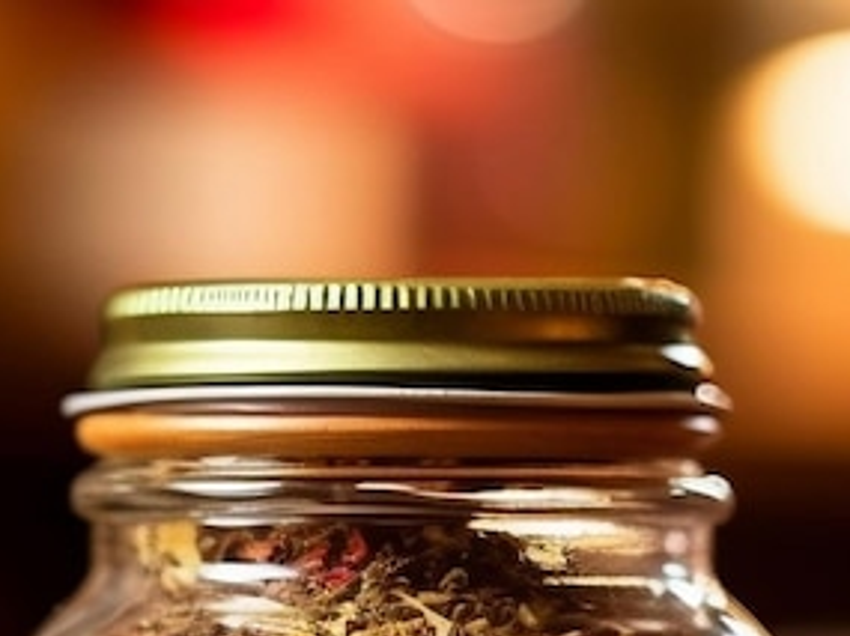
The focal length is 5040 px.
Prompt: What's your best estimate of how long the gold metal lid is?
Response: 54mm

Prompt: What's the camera depth reading for the gold metal lid?
Response: 456mm

